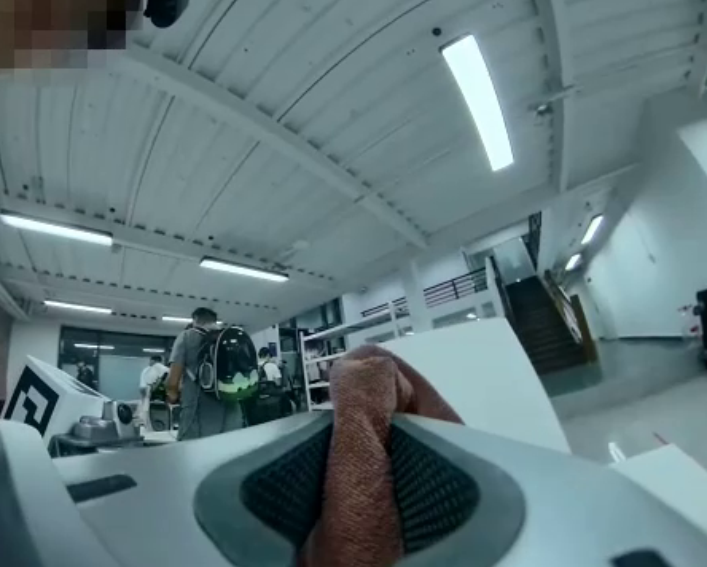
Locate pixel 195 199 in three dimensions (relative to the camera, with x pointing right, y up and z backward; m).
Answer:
(-1.638, 0.877, -2.196)

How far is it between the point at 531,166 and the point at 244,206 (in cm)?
327.8

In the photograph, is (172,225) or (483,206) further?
(483,206)

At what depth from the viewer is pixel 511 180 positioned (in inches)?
98.64

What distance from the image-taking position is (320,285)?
4407mm

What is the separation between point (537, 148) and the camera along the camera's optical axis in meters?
2.016

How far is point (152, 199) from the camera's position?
6.605 ft

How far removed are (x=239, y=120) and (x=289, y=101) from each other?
38.3 centimetres

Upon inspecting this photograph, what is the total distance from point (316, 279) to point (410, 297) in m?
1.746

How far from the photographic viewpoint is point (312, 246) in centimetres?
343.3

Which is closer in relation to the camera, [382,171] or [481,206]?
[382,171]

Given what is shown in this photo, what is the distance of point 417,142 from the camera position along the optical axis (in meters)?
1.983

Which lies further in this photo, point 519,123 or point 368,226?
point 368,226

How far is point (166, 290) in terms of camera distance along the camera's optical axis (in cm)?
381.1

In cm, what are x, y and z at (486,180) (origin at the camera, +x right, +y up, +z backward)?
(155.3, 122.8, -251.1)

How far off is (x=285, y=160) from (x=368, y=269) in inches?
98.39

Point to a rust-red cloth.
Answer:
(347, 534)

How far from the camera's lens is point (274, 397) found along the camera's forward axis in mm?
2554
